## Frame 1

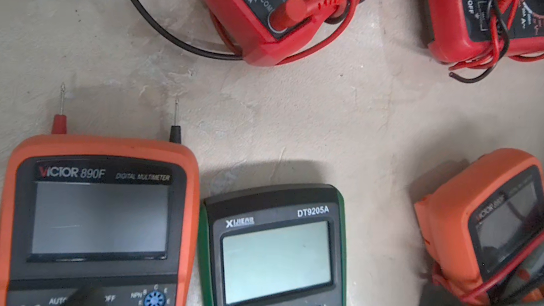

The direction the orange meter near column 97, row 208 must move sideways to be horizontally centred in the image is right.
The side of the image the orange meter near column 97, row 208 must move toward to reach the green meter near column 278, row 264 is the right.
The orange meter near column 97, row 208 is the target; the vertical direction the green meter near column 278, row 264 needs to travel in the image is up.
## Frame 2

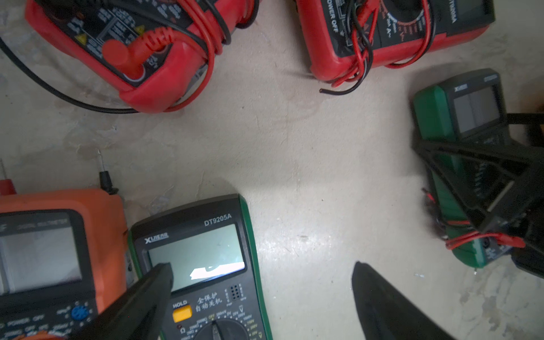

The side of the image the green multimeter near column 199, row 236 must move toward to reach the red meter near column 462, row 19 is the right.
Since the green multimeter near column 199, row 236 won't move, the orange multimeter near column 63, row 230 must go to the right in the image to meet it.
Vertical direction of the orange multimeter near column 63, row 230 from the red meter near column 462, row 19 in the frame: down
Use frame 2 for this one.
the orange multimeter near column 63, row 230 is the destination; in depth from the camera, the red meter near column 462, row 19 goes closer
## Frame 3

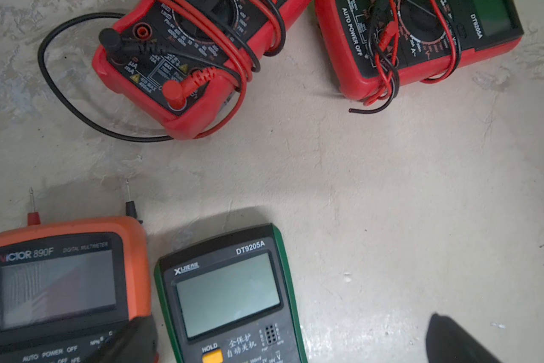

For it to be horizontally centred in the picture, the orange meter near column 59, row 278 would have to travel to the right.
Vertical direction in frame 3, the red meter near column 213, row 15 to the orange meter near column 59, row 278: down.
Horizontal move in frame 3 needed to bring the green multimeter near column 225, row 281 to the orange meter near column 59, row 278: left.
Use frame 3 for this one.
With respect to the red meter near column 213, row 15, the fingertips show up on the right side of the frame.
